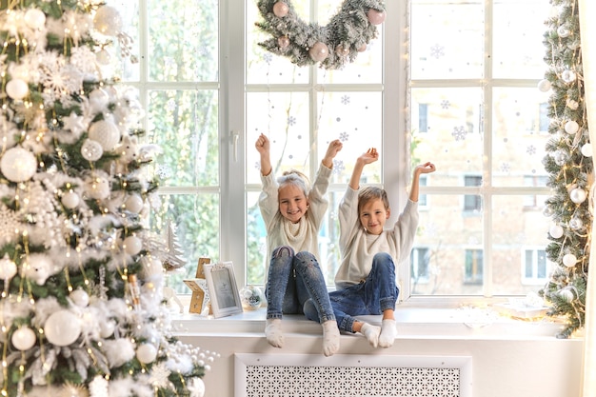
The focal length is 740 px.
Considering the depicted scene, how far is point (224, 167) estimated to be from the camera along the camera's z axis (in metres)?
3.13

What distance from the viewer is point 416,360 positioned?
8.91ft

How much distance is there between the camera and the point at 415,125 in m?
3.12

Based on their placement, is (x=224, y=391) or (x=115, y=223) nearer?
(x=115, y=223)

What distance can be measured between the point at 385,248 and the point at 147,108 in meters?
1.16

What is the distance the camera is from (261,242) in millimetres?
3154

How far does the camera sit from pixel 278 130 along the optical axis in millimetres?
3125

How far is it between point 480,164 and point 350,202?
0.58 meters

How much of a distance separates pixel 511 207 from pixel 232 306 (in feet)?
4.00

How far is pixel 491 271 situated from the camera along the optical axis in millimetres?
3096

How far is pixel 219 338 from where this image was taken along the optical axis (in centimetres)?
275

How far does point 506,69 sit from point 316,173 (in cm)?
90

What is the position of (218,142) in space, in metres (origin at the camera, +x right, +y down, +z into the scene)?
(-0.34, -0.24, 3.14)

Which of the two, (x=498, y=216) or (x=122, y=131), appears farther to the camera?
(x=498, y=216)

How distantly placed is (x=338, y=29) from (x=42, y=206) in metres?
1.46

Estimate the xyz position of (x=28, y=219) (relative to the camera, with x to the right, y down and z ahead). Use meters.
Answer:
(-0.70, 0.05, 1.93)

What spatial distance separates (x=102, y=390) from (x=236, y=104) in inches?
58.6

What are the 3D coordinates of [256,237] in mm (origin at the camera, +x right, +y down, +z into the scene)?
(-176, 166, 3156)

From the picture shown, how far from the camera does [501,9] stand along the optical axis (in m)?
3.07

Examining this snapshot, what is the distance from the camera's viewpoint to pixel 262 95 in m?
3.13

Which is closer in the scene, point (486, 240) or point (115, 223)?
point (115, 223)
